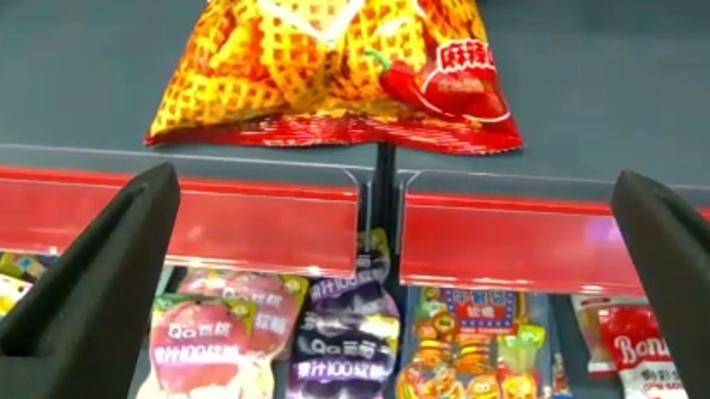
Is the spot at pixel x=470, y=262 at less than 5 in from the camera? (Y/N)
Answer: N
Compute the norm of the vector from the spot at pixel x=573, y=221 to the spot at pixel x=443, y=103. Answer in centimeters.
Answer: Looks like 7.0 cm.
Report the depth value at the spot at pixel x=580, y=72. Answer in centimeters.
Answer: 27.7 cm from the camera.
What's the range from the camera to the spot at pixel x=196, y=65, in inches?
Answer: 8.5 in or so.
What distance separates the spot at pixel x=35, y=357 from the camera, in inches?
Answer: That's 3.1 in.
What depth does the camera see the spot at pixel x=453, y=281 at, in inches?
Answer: Maybe 9.2 in.
